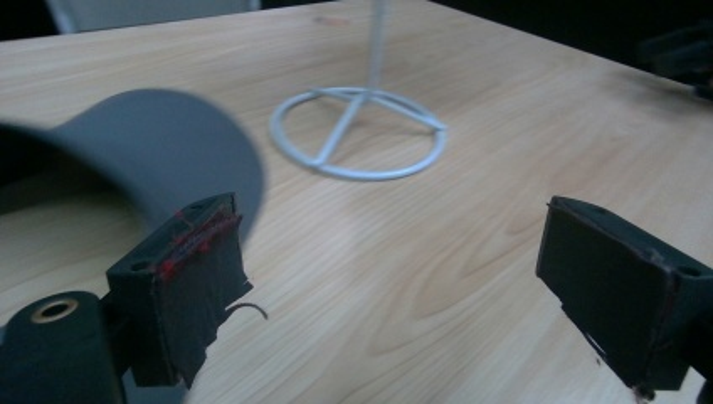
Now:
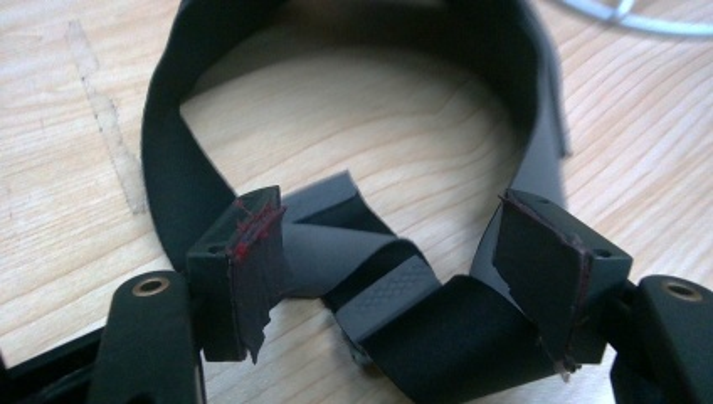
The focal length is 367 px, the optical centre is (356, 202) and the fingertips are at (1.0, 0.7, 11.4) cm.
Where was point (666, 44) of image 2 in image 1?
[352, 185]
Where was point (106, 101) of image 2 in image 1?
out of view
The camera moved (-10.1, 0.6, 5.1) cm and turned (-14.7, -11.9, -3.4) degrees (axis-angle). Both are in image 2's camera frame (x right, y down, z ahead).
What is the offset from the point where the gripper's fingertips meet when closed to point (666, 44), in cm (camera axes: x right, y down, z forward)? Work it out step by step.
Match in image 1: (352, 185)
Lens distortion: small
Corrected for the turn = (352, 185) rotated by (14.7, 11.9, 3.4) degrees = (435, 88)
Shift in x = 435 - 666 = -231 px
Pixels from centre = 435 - 356 = 79 px
Depth = (focal length * move right - pixels from centre * move ahead) / shift = (367 * (-10.1) - 79 * 5.1) / (-231) = (-3706.7 - 402.9) / (-231) = -4109.6 / (-231) = 17.8 cm
Right of the camera: about 15.2 cm
Down from the camera: about -7.8 cm
Offset = (right, down, depth) - fingertips = (15.2, -7.8, 17.8) - (1.0, 0.7, 11.4) = (14.2, -8.5, 6.4) cm
Would closing now pinch that exact spot? no
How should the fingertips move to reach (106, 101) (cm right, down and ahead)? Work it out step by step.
Match in image 1: out of view, so can't triangulate
Estimated depth: about 16.5 cm
Right of the camera: about -11.4 cm
Down from the camera: about -4.6 cm
Offset = (right, down, depth) - fingertips = (-11.4, -4.6, 16.5) - (1.0, 0.7, 11.4) = (-12.4, -5.3, 5.1) cm
Would closing now pinch that exact spot? no
